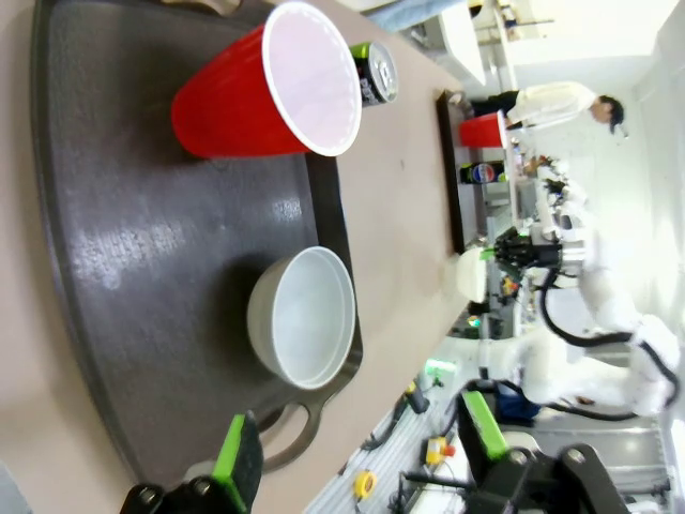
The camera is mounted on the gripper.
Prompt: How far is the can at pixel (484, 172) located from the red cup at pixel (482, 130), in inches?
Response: 5.9 in

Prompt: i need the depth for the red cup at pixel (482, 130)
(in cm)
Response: The red cup at pixel (482, 130) sits about 90.8 cm away.

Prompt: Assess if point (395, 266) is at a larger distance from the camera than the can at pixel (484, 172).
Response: No

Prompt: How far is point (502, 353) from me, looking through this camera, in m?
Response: That's 1.002 m.

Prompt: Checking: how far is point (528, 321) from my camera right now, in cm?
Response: Estimated at 255.8 cm.

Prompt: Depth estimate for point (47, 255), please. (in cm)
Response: Depth: 17.3 cm.

